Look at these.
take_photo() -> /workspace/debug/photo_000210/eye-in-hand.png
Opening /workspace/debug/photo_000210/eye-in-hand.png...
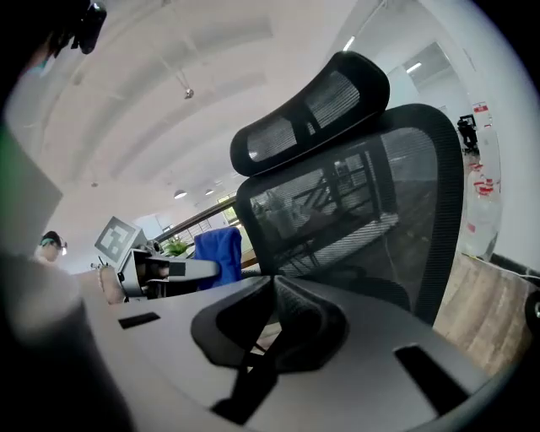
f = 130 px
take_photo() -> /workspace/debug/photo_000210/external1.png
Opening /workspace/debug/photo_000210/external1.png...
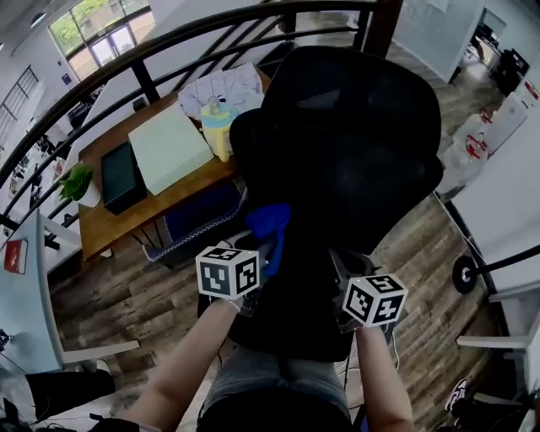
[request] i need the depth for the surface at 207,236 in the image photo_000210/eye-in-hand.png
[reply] 19.8 cm
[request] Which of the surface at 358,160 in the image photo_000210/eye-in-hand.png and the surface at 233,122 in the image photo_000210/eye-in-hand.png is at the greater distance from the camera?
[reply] the surface at 233,122 in the image photo_000210/eye-in-hand.png
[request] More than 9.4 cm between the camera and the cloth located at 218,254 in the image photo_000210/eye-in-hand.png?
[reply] yes
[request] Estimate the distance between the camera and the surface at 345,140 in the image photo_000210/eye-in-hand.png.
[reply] 19.3 cm
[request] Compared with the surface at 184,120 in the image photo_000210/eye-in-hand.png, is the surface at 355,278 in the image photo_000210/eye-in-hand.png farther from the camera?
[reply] no
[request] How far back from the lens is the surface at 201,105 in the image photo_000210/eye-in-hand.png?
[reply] 240.2 cm
